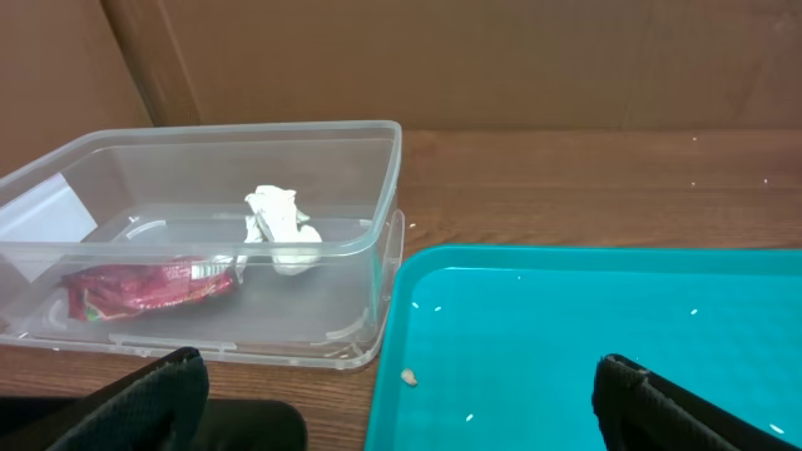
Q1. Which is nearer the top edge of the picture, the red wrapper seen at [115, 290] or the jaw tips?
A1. the red wrapper seen at [115, 290]

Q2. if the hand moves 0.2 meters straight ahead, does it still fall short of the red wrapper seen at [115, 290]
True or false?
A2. false

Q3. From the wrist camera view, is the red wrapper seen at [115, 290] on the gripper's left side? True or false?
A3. true

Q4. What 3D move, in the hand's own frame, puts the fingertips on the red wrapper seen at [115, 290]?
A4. 0.190 meters to the left, 0.084 meters down, 0.152 meters forward

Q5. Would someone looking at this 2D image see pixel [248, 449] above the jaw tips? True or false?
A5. false

